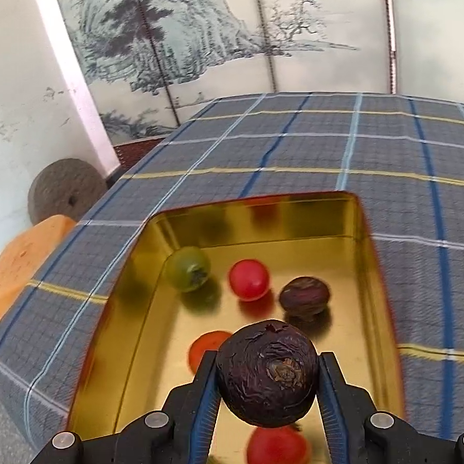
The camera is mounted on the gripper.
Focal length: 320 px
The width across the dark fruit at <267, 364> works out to 33 mm.
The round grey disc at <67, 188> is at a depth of 1281 mm.
